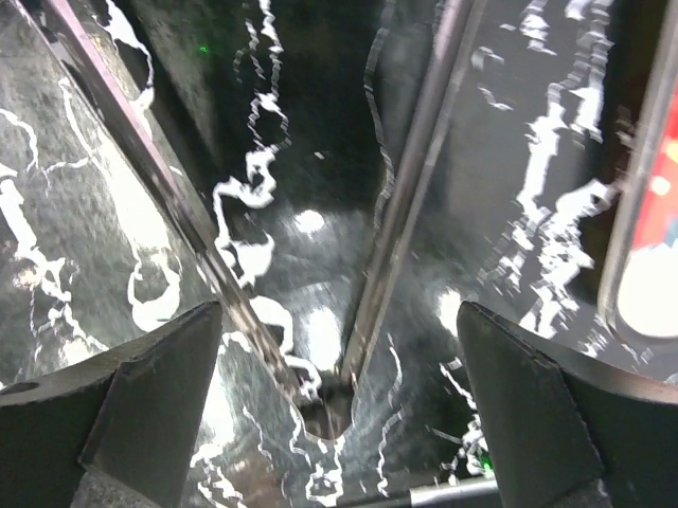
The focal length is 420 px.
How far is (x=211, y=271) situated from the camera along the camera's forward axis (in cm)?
16.5

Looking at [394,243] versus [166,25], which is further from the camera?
[394,243]

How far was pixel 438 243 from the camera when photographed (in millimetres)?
172

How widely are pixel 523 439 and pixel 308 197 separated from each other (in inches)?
4.03

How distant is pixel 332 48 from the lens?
0.13 m

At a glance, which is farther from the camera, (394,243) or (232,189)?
(394,243)

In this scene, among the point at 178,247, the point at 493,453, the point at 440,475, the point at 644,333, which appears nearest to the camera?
the point at 493,453

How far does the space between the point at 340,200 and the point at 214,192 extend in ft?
0.15

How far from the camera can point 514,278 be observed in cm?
18.9

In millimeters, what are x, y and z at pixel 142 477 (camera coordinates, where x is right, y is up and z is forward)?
(-45, -49, 91)

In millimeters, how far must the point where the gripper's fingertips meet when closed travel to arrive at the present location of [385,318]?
47

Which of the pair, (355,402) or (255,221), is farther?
(355,402)

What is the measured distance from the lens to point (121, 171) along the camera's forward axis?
0.456 ft

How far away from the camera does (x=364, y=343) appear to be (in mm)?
198

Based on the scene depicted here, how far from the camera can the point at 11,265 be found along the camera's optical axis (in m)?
0.15

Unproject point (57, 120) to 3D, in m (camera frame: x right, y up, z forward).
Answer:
(-0.089, 0.043, 0.128)

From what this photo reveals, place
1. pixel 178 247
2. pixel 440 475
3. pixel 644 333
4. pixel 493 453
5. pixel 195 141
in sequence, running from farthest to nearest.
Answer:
1. pixel 440 475
2. pixel 644 333
3. pixel 178 247
4. pixel 195 141
5. pixel 493 453

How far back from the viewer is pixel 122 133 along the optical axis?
13.3cm

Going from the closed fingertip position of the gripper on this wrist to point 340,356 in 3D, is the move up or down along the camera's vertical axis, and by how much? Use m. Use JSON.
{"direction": "down", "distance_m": 0.028}

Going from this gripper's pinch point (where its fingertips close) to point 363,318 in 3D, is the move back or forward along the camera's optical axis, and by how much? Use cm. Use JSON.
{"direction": "forward", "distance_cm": 4.0}

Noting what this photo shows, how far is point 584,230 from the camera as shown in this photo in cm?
17.8

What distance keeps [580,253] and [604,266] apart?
18 mm

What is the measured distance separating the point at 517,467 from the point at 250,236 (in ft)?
0.38

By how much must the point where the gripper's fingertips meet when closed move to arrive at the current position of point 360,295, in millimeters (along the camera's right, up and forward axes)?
(9, 3, 32)

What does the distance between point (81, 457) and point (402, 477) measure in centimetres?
24.2

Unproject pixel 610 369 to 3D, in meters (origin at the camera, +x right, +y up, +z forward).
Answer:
(0.057, -0.024, 0.087)

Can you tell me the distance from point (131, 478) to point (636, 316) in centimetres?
21.5
